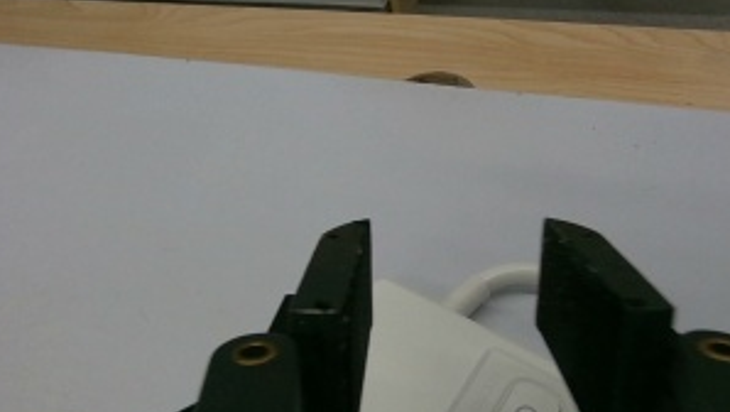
**Please tell me whether point 280,77 or point 454,224 is farther from the camera.**
point 280,77

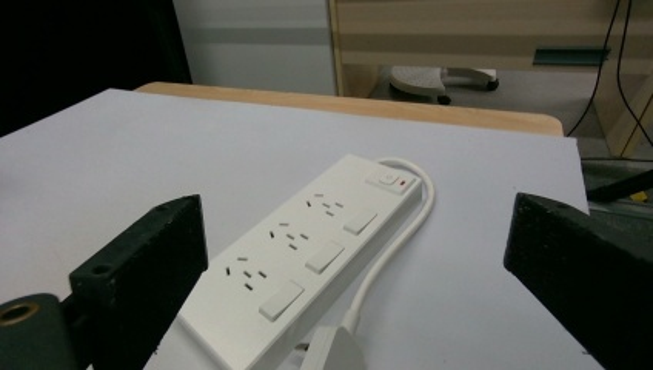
**Please tell me whether point 164,31 or point 222,54 is farther from the camera.**
point 222,54

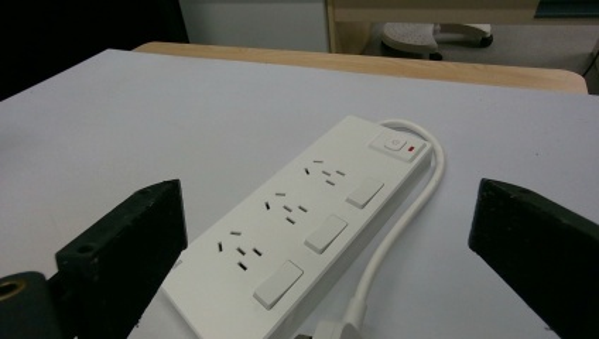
**Please tell me whether point 26,144 or point 554,113 is farther from the camera.**
point 26,144

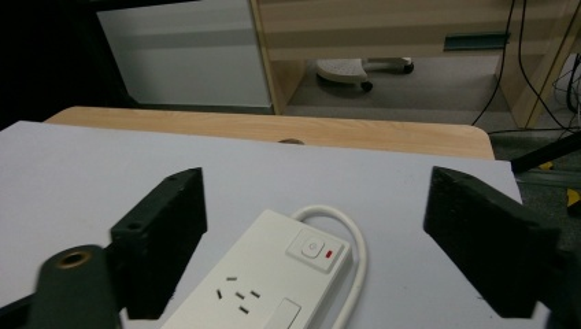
**Please tell me whether point 385,74 or point 266,98 is farther from the camera.**
point 385,74

